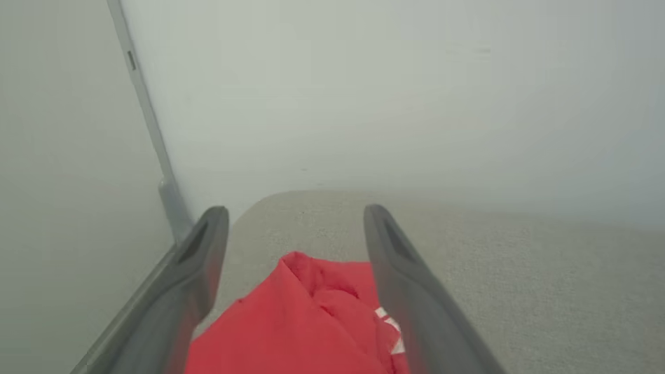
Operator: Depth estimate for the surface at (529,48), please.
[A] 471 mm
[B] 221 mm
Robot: [A]
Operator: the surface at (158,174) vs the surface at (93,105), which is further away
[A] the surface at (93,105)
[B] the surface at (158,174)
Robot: [B]
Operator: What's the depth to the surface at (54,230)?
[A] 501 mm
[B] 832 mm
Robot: [A]
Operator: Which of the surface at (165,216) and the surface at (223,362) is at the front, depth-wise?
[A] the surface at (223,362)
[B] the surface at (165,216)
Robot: [A]
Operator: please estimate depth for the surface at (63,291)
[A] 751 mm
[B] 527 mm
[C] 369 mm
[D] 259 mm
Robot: [B]
